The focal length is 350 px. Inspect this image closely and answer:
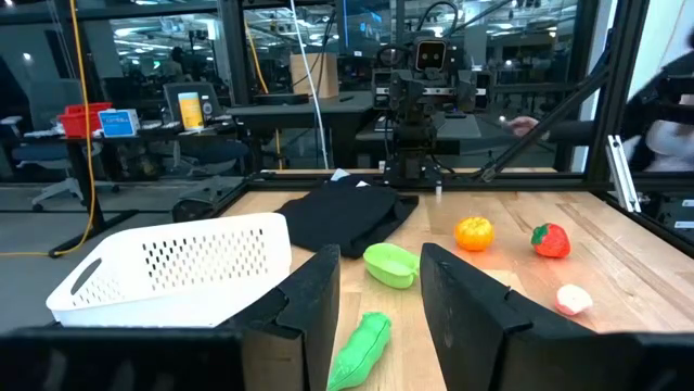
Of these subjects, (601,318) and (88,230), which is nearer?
(601,318)

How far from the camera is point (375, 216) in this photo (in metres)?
0.569

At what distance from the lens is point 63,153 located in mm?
2964

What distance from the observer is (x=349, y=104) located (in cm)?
111.1

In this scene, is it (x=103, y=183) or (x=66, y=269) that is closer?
(x=66, y=269)

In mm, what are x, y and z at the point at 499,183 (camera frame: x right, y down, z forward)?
(305, -33, 715)

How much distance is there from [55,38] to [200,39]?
139.9 centimetres

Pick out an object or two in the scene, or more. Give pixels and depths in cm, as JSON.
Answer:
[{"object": "cucumber", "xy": [363, 348], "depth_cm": 29.2}]

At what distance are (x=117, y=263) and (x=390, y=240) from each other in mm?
351

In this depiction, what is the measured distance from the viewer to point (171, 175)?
3578mm

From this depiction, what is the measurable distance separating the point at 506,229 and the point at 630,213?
22.9cm

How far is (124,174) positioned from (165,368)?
4.270 meters

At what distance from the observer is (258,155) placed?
226.6 centimetres

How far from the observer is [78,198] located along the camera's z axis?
3.248 metres

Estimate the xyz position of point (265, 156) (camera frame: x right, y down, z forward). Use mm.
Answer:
(-619, -306, 2555)

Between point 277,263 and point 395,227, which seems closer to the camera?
point 277,263

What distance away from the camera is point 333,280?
8.4 cm

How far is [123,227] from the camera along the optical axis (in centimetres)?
267.0
